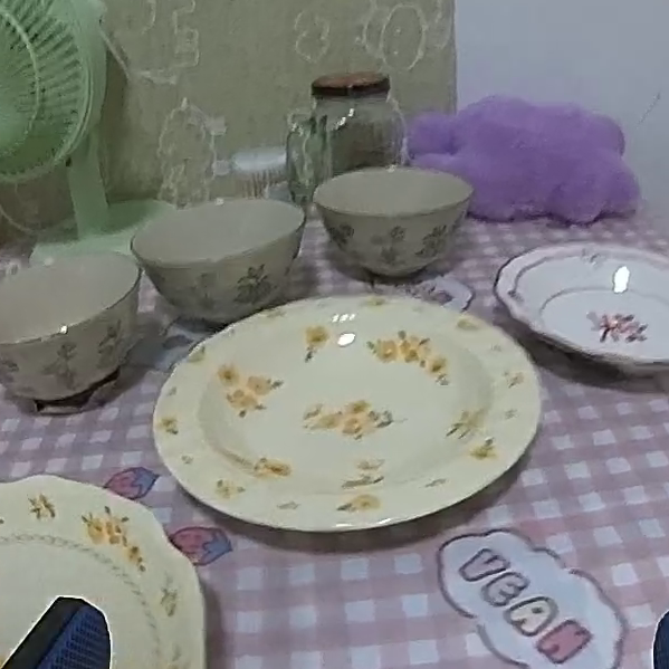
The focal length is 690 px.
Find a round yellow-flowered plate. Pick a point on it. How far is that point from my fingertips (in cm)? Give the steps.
Where the fingertips would meet: at (385, 604), depth: about 12.9 cm
Round yellow-flowered plate: at (345, 414), depth: about 39.3 cm
Ahead = object depth - fingertip depth = 39.3 - 12.9 = 26.4 cm
Right of the fingertips: about -2.0 cm
Down from the fingertips: about -3.6 cm
Straight-line distance = sqrt(ahead^2 + right^2 + down^2) = sqrt(26.4^2 + (-2.0)^2 + (-3.6)^2) = 26.7 cm
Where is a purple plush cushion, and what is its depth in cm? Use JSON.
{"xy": [524, 158], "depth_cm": 60.8}
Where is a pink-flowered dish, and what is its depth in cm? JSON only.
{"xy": [621, 317], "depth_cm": 47.3}
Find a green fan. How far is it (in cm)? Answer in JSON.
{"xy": [1, 78], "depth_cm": 42.3}
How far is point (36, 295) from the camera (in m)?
0.435
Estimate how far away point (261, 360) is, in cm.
41.5
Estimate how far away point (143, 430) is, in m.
0.399
